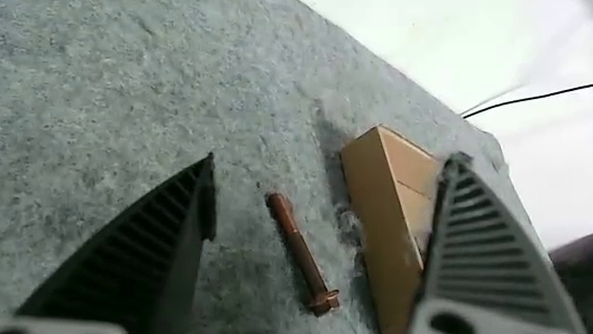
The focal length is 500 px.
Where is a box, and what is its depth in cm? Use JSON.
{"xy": [391, 223], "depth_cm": 33.9}
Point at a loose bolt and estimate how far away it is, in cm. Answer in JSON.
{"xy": [301, 251], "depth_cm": 29.2}
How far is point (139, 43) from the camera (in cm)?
30.7
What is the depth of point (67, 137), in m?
0.23
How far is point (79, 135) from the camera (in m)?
0.24
